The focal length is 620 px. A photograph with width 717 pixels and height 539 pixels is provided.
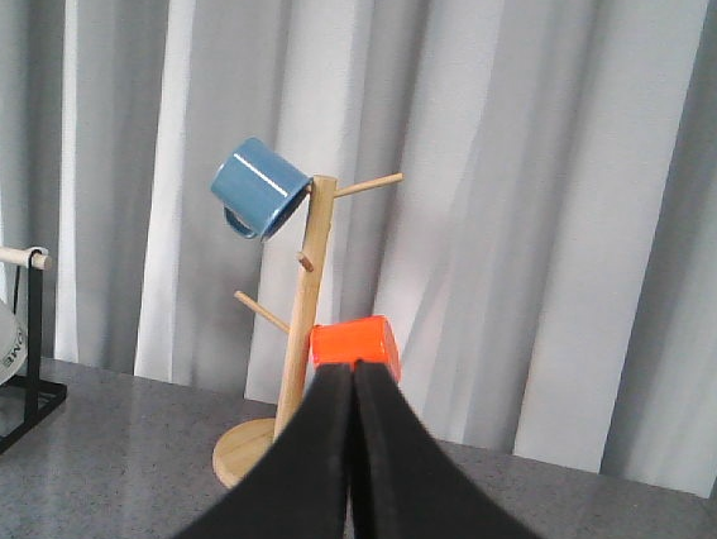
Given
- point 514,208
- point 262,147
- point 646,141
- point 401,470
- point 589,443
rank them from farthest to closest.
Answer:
point 589,443
point 514,208
point 646,141
point 262,147
point 401,470

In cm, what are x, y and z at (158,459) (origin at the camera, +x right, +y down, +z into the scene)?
(-19.1, 18.2, 60.0)

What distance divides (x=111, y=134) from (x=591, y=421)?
0.613m

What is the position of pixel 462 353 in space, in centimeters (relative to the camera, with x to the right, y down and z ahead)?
(11.4, 9.3, 69.2)

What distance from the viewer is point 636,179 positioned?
1.985 ft

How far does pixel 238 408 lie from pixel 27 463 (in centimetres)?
21.9

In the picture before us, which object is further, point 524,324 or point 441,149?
point 524,324

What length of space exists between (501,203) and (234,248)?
310 mm

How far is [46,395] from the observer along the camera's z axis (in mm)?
660

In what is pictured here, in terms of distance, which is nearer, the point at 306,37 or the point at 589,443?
the point at 306,37

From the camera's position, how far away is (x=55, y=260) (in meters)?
0.733

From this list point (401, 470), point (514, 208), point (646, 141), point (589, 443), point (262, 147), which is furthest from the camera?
point (589, 443)

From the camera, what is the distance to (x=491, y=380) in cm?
71.0

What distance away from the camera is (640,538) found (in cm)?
60.8

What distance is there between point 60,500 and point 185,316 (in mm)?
249

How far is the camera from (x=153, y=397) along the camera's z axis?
0.704 meters

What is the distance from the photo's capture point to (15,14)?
64.5cm

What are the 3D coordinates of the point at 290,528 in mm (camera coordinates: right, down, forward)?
(-7, 26, 64)

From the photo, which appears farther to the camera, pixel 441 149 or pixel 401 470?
pixel 441 149

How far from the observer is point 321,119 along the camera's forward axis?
639 millimetres

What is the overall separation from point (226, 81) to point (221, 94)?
0.015 metres

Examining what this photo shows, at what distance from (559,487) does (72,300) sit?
1.908 ft

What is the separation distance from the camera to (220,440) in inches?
24.61
